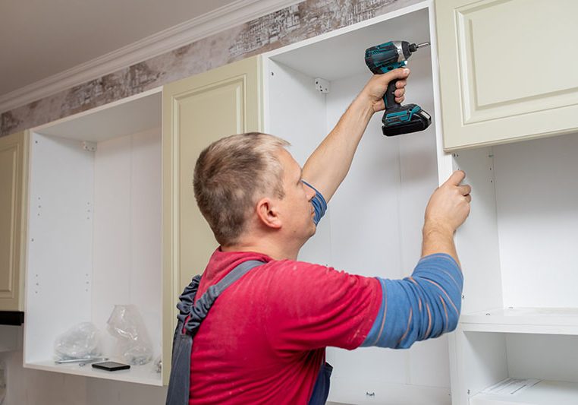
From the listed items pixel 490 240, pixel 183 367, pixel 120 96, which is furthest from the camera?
pixel 120 96

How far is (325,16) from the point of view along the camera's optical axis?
2375 millimetres

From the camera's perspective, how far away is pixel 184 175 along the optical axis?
206cm

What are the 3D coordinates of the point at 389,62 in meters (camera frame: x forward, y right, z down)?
(1.52, 0.27, -0.37)

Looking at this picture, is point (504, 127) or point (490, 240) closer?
point (504, 127)

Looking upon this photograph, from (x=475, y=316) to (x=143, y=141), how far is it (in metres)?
1.96

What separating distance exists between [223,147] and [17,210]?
6.25 ft

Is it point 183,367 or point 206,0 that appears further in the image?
point 206,0

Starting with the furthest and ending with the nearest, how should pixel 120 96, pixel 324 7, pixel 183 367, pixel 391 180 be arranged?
pixel 120 96 > pixel 324 7 > pixel 391 180 > pixel 183 367

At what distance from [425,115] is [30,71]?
8.80ft

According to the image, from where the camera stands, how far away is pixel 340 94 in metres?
2.10

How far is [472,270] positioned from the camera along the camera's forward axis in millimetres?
1482

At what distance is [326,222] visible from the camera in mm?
2061

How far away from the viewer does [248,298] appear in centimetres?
107

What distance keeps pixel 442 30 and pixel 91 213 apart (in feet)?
7.16

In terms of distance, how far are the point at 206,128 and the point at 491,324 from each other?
44.7 inches

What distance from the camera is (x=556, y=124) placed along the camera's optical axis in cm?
127

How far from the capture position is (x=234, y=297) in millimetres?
1089

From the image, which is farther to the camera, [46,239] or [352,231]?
[46,239]

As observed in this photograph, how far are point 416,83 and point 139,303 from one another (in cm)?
168

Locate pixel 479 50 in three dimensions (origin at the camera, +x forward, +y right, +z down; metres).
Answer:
(1.39, 0.46, -0.37)

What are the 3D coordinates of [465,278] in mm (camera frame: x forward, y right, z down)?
(1444, 444, 191)

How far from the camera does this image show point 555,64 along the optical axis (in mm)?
1277
